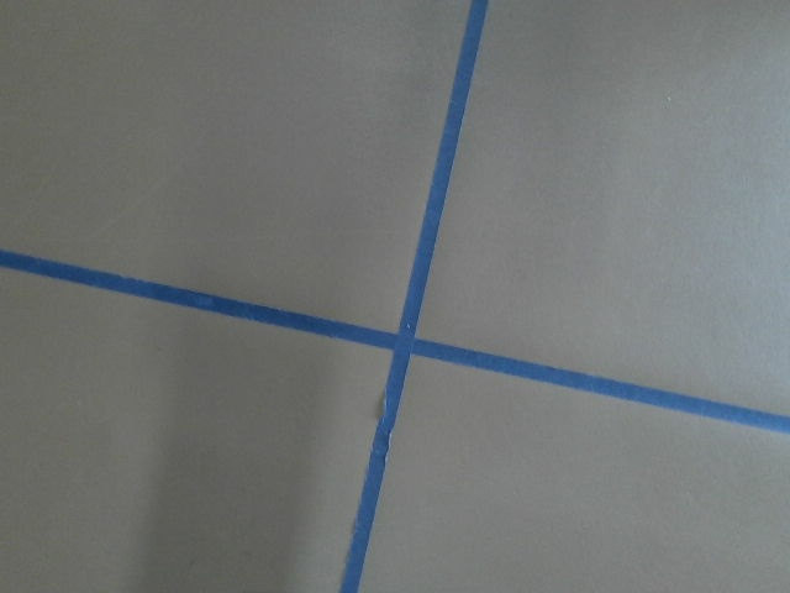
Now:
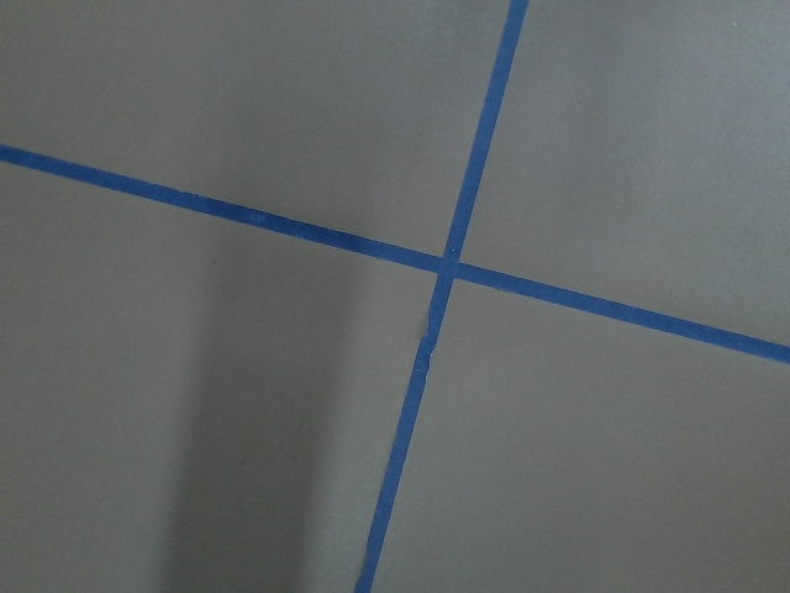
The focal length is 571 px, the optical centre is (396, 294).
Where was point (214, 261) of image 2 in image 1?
[159, 347]
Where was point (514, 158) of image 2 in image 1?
[464, 232]
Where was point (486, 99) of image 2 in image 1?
[434, 175]
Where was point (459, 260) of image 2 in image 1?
[415, 335]
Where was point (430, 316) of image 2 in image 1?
[387, 396]
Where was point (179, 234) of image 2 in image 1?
[122, 320]
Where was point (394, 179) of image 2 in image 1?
[345, 257]
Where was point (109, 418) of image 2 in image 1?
[46, 521]
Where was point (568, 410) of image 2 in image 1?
[534, 487]
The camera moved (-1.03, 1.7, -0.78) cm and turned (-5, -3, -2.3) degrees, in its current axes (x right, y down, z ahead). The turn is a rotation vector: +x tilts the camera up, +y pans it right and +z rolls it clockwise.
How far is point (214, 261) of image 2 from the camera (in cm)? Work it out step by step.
In image 1: (159, 347)
Lens distortion: small
With the camera's turn undone = (159, 347) rotated by (5, 3, 2.3) degrees = (193, 288)
Shift in y = 288 - 261 = 27 px
Pixels from centre = 288 - 294 = -6 px
Depth = (focal length × move down - pixels from centre × move ahead) / shift = (571 × 1.7 - (-6) × (-0.78)) / 27 = (970.7 - 4.68) / 27 = 966.02 / 27 = 35.8 cm
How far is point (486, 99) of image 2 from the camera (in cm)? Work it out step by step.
In image 1: (434, 175)
Lens distortion: small
With the camera's turn undone = (434, 175) rotated by (5, 3, 2.3) degrees = (471, 123)
Shift in y = 123 - 99 = 24 px
Pixels from centre = 123 - 294 = -171 px
Depth = (focal length × move down - pixels from centre × move ahead) / shift = (571 × 1.7 - (-171) × (-0.78)) / 24 = (970.7 - 133.38) / 24 = 837.32 / 24 = 34.9 cm
